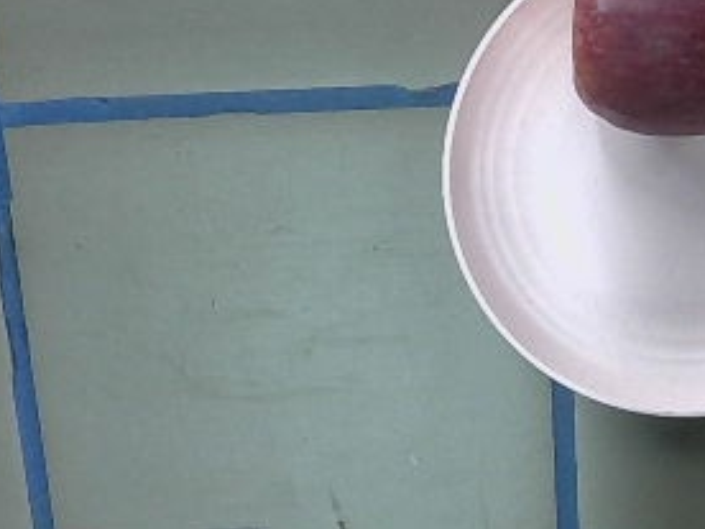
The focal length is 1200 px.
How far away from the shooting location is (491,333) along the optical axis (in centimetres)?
51.4

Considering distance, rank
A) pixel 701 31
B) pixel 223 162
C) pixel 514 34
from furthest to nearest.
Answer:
pixel 223 162 > pixel 514 34 > pixel 701 31

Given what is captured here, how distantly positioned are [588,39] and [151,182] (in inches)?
8.18

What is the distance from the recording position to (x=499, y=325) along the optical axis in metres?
0.485

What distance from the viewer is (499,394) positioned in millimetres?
519

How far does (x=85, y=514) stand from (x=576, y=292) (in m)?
0.246

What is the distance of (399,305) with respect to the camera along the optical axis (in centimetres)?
51.9

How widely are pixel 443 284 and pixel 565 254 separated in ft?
0.180

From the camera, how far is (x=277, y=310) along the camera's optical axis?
52.9 centimetres

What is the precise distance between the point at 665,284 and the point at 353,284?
0.438ft

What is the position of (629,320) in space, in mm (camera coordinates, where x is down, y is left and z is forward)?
(24, -117, 496)

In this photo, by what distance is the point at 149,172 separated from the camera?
0.527 metres

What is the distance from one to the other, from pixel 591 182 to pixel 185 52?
177mm

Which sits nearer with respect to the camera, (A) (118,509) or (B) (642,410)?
(B) (642,410)

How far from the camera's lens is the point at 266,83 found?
510mm

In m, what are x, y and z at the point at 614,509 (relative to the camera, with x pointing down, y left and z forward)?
(0.109, -0.115, 0.519)

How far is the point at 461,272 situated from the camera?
20.12 inches

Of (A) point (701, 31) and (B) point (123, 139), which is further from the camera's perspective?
(B) point (123, 139)

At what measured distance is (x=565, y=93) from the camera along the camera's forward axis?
0.482m

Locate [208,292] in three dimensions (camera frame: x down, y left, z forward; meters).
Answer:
(0.012, 0.061, 0.533)

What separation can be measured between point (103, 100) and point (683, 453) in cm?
29.0

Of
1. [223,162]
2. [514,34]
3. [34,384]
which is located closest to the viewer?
[514,34]

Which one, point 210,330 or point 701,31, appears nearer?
point 701,31
